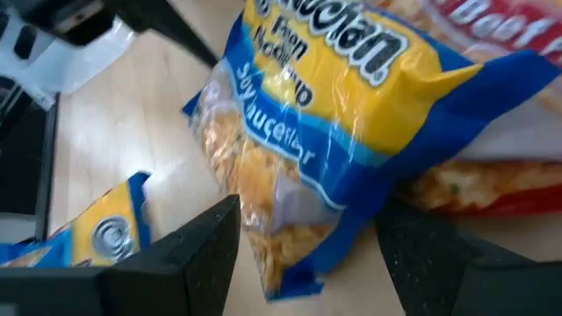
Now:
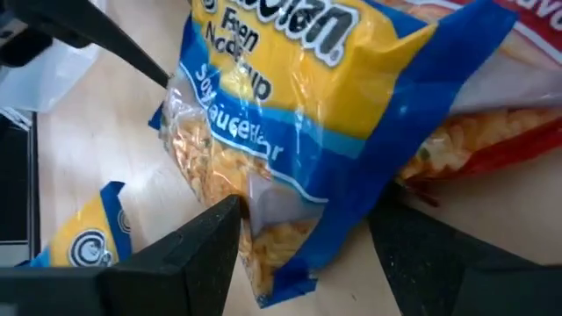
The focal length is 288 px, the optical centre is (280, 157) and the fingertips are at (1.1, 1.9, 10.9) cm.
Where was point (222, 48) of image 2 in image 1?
[269, 52]
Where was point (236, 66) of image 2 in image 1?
[281, 71]
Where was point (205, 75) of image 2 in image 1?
[246, 74]
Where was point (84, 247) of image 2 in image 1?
[106, 233]
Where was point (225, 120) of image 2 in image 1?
[261, 120]
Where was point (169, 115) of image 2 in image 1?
[203, 106]
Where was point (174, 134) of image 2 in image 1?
[206, 125]
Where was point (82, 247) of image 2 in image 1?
[104, 233]
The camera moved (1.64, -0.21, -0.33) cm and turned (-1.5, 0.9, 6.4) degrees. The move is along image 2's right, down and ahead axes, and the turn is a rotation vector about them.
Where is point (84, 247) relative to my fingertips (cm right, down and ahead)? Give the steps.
Same point in image 1: (106, 233)
Lens distortion: small
Without the rotation = (106, 233) rotated by (1.5, -0.9, -6.4) degrees = (110, 245)
Disparity in x = 110 - 84 = 26 px
Pixels from centre = 110 - 280 = -170 px
Depth = (focal length × move right - pixels from centre × move ahead) / disparity = (288 × 1.64 - (-170) × (-0.33)) / 26 = (472.32 - 56.1) / 26 = 416.22 / 26 = 16.0 cm
Right of the camera = (x - centre x) × depth / focal length = (84 - 280) × 16.0 / 288 = -10.9 cm
Down from the camera = (y - centre y) × depth / focal length = (247 - 157) × 16.0 / 288 = 5.0 cm
From the fingertips = (right, down, depth) - fingertips = (-10.9, 5.0, 16.0) - (1.1, 1.9, 10.9) = (-12.0, 3.1, 5.1) cm
Is that point where the fingertips would close? no
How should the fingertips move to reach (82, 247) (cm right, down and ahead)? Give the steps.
Same point in image 1: (104, 233)
Lens distortion: small
Without the rotation = (104, 233) rotated by (1.5, -0.9, -6.4) degrees = (108, 245)
Disparity in x = 108 - 82 = 26 px
Pixels from centre = 108 - 280 = -172 px
Depth = (focal length × move right - pixels from centre × move ahead) / disparity = (288 × 1.64 - (-172) × (-0.33)) / 26 = (472.32 - 56.76) / 26 = 415.56 / 26 = 16.0 cm
Right of the camera ≈ -11.2 cm
Down from the camera ≈ 5.0 cm
From the fingertips = (right, down, depth) - fingertips = (-11.2, 5.0, 16.0) - (1.1, 1.9, 10.9) = (-12.3, 3.1, 5.1) cm
Is that point where the fingertips would close? no
